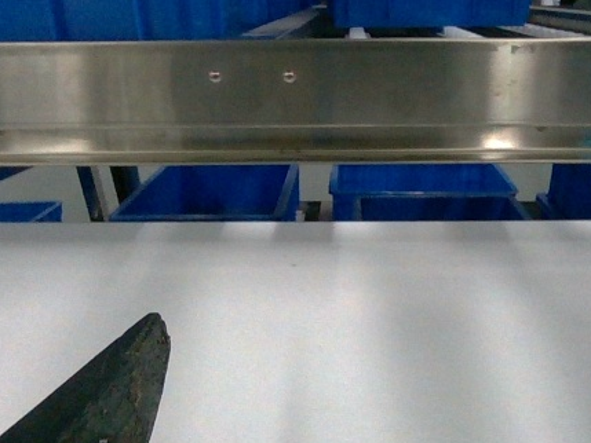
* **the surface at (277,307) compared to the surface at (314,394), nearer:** surface at (314,394)
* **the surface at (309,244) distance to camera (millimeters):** 507
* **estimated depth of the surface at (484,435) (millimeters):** 318
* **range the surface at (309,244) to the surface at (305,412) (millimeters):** 189
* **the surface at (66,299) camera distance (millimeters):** 458
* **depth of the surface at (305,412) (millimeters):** 345
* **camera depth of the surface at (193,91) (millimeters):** 436
